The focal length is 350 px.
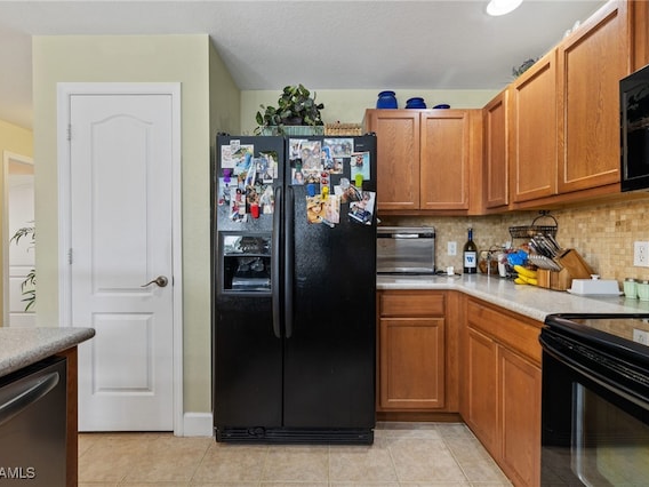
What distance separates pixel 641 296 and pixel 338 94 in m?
2.38

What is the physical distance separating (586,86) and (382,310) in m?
1.52

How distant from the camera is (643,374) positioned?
81 centimetres

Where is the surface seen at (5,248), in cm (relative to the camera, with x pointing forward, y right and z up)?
(358, -331, -5)

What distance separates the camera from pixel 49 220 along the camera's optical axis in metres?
2.13

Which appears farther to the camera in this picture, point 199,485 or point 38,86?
point 38,86

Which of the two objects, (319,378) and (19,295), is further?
(19,295)

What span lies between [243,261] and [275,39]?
1389 mm

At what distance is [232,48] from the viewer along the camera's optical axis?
7.45 ft

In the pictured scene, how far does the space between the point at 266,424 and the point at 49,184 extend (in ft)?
6.41

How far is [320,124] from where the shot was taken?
8.08ft

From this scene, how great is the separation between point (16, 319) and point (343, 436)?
4781 mm

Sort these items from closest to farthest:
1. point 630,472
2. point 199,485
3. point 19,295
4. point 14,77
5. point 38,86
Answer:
point 630,472 < point 199,485 < point 38,86 < point 14,77 < point 19,295

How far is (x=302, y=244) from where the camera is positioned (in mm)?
1982

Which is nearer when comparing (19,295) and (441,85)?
(441,85)

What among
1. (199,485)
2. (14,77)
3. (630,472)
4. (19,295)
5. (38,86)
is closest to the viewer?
(630,472)

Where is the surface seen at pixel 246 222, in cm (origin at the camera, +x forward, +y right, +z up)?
(197, -45, 12)

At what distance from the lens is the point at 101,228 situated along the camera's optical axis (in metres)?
2.13

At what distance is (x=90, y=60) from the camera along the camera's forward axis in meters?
2.13

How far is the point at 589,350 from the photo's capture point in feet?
3.22

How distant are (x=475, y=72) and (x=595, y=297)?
5.98ft

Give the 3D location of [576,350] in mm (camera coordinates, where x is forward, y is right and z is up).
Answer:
(1031, 742, -315)

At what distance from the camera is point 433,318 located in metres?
2.21
